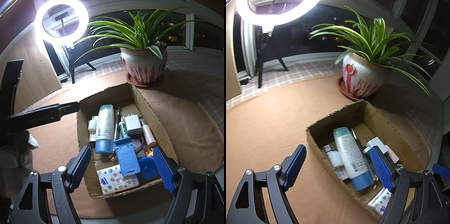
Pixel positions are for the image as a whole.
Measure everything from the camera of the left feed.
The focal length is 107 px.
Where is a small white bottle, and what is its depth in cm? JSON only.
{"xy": [92, 124], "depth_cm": 27.9}
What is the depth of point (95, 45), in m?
0.513
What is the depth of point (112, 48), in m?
0.551
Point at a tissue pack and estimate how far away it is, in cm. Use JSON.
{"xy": [118, 179], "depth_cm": 18.0}
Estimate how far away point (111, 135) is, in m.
0.248
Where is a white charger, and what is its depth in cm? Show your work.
Position in the image: (133, 125)
Edge pixels: (131, 115), (136, 136)
Apparent size = sqrt((136 - 131)**2 + (136 - 115)**2) = 22 px
True size ~ 5.3 cm
Distance from the camera = focal length * true size / apparent size = 107 * 5.3 / 22 = 25.8 cm
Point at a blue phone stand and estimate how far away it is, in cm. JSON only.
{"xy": [127, 156], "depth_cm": 20.0}
